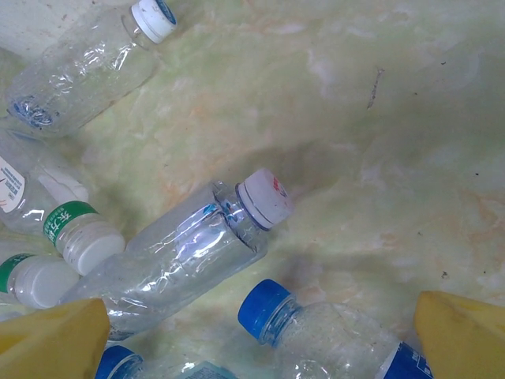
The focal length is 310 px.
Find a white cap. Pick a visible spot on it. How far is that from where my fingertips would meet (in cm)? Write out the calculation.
Where the fingertips would meet: pixel (260, 310), depth: about 9.3 cm
White cap: pixel (265, 199), depth: about 16.5 cm
Forward = object depth - fingertip depth = 16.5 - 9.3 = 7.2 cm
Right of the fingertips: about 0.4 cm
Down from the fingertips: about -3.1 cm
Total distance = sqrt(forward^2 + right^2 + down^2) = sqrt(7.2^2 + 0.4^2 + (-3.1)^2) = 7.8 cm
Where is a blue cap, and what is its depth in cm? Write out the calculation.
Position in the image: (265, 298)
Edges: (245, 328), (276, 283)
Span in the image = sqrt((276 - 245)^2 + (328 - 283)^2) = 55 px
True span: about 2.8 cm
Distance from the camera = focal length * true span / span in the image = 310 * 2.8 / 55 = 15.8 cm
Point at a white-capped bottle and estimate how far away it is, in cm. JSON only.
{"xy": [102, 58], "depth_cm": 24.0}
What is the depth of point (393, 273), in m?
0.170
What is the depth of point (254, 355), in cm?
19.4
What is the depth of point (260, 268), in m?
0.204
